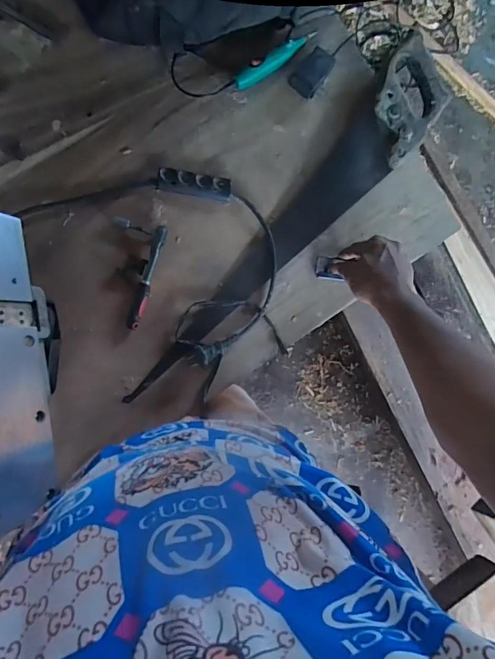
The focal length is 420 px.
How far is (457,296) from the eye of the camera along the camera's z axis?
146.9cm

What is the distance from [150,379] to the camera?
59.8 cm

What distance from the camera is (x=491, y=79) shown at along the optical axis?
65.08 inches

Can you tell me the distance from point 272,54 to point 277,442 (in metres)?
0.56

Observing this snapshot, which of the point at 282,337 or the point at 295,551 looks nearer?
the point at 295,551

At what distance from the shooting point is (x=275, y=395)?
4.626 ft

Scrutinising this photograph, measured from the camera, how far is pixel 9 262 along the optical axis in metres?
0.49

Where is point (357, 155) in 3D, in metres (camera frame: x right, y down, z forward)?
(0.174, -0.276, 0.669)

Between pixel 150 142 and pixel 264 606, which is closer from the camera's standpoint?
pixel 264 606

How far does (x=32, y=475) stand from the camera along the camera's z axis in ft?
1.54

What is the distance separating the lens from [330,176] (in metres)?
0.66

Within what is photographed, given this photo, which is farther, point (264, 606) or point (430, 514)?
point (430, 514)

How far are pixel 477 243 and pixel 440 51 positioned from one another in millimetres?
730

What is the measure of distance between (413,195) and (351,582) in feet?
2.01

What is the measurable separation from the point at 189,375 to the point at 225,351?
6.1cm

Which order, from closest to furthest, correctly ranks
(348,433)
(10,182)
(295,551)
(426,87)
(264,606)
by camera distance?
(264,606), (295,551), (10,182), (426,87), (348,433)

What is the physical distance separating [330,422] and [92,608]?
4.201 ft

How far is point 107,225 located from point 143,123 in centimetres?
15.8

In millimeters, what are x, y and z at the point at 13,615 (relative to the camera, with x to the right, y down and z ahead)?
(-145, 177, 261)

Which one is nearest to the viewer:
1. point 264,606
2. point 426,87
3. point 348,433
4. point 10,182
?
point 264,606

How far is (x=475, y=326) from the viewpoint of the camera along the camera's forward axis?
1.48 metres

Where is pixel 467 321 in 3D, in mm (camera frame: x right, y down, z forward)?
(766, -28, 1465)

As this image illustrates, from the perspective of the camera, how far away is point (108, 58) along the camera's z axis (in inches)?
23.45
